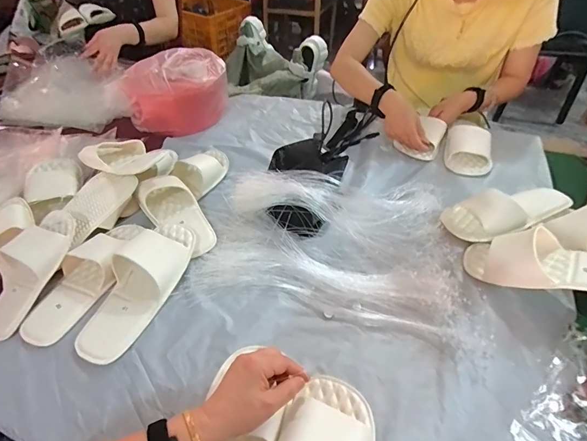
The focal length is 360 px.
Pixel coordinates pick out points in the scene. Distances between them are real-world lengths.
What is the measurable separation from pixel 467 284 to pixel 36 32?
2.544m

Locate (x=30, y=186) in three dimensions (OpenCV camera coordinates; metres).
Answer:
(-0.545, -0.071, 0.699)

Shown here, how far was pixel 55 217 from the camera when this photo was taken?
0.631m

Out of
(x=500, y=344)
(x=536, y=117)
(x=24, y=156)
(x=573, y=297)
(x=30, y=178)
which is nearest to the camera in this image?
(x=500, y=344)

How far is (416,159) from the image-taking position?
844 mm

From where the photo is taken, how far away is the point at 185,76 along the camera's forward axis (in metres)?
0.918

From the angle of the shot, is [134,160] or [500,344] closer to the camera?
[500,344]

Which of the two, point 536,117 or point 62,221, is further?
point 536,117

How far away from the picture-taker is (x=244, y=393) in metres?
0.387

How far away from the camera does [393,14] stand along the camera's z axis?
3.062ft

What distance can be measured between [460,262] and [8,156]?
1.024m

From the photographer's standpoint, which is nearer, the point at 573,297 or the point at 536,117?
the point at 573,297

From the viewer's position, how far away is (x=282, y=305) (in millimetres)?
579

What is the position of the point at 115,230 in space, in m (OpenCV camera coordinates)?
(-0.352, 0.020, 0.685)

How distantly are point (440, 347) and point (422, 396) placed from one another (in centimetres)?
7.6

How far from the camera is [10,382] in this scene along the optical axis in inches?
20.06

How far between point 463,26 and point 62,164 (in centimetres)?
100.8

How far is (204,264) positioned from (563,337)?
0.541 meters

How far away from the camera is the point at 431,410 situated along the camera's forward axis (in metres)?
0.481

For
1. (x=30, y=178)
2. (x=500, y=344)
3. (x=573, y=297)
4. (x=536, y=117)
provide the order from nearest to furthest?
1. (x=500, y=344)
2. (x=573, y=297)
3. (x=30, y=178)
4. (x=536, y=117)

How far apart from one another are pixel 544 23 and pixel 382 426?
3.105ft

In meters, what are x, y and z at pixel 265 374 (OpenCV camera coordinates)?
(-0.033, 0.174, 0.407)

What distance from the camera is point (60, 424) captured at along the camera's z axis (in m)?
0.467
